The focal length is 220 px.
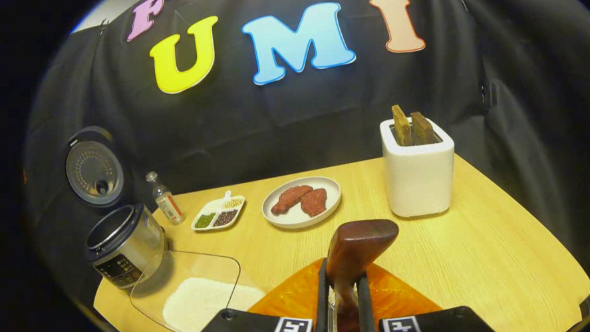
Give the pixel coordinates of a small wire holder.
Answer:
[334,325]

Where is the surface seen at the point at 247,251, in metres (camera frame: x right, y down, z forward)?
(-0.114, 0.208, 0.431)

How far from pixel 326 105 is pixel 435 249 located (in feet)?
2.114

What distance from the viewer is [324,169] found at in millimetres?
715

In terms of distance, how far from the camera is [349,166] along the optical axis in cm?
68.4

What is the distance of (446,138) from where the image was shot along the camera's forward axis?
0.301 m

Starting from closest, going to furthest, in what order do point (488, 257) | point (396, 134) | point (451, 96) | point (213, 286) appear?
point (488, 257), point (213, 286), point (396, 134), point (451, 96)

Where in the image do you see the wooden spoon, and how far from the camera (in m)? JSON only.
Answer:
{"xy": [355, 245], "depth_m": 0.083}

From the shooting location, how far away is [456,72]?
60.6 cm

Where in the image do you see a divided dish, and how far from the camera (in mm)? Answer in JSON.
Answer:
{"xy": [219, 213], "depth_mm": 605}

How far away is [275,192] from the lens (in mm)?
614

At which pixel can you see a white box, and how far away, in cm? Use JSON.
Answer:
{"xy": [416, 177], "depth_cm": 32.1}

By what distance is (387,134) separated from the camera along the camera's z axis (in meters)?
0.393

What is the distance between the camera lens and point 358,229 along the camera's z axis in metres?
0.085

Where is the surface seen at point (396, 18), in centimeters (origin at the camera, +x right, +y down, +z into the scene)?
(35.0, -67.2, 58.1)

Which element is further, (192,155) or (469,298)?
(192,155)

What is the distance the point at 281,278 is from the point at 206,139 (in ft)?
2.240

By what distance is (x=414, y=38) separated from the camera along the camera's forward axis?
1.988 ft

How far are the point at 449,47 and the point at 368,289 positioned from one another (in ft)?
3.217

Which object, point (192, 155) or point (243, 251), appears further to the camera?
point (192, 155)

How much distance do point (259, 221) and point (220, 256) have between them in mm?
148

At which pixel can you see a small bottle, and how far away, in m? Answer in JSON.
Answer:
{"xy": [168, 199], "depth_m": 0.607}

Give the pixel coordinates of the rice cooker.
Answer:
[122,243]
